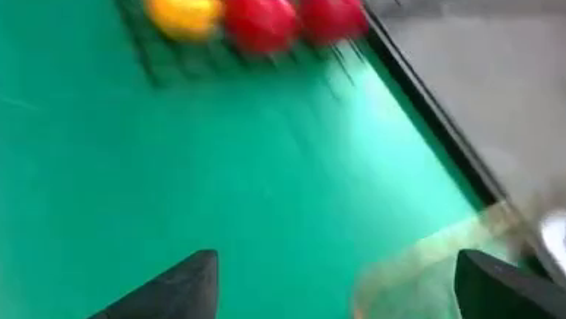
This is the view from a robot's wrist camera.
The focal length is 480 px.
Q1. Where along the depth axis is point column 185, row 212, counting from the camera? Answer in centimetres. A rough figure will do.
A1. 35 centimetres from the camera.

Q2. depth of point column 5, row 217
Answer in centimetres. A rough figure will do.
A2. Maybe 31 centimetres.

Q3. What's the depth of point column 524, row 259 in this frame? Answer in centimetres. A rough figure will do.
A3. Point column 524, row 259 sits about 43 centimetres away.

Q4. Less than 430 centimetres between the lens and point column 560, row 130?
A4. Yes

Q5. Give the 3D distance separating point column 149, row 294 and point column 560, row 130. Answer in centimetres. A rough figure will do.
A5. 236 centimetres

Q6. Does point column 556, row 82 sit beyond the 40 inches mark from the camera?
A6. Yes

